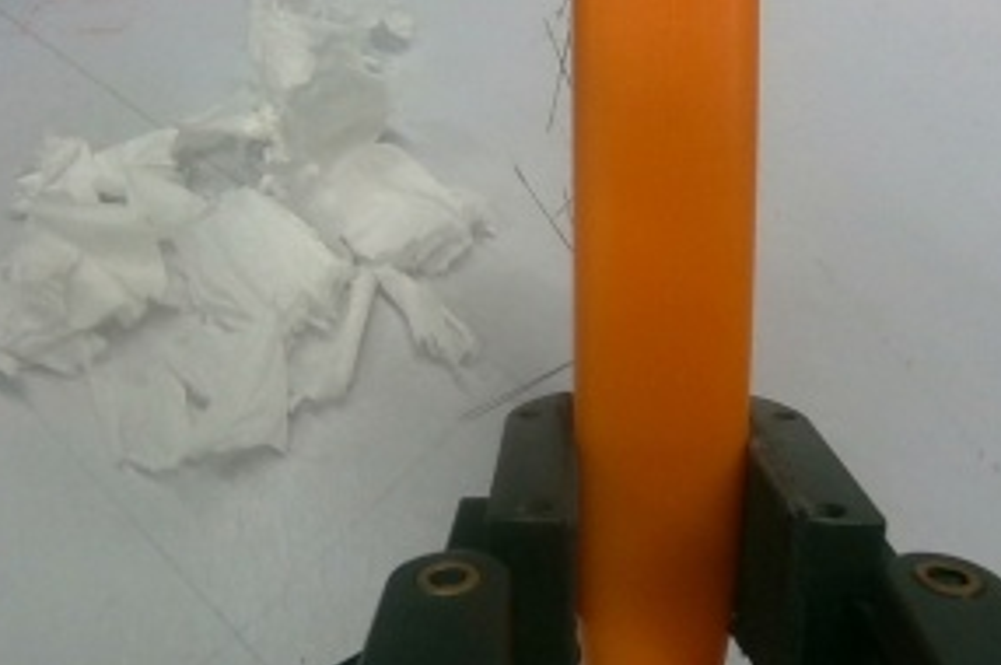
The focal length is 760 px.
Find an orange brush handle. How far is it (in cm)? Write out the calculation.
Position in the image: (663, 47)
Endpoints: (575, 416), (747, 416)
Apparent size = 747 - 575 = 172 px
True size ≈ 2.0 cm
Distance = focal length × true size / apparent size = 760 × 2.0 / 172 = 8.8 cm
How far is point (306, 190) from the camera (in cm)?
24.5
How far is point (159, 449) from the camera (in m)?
0.198
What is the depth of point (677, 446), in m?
0.090
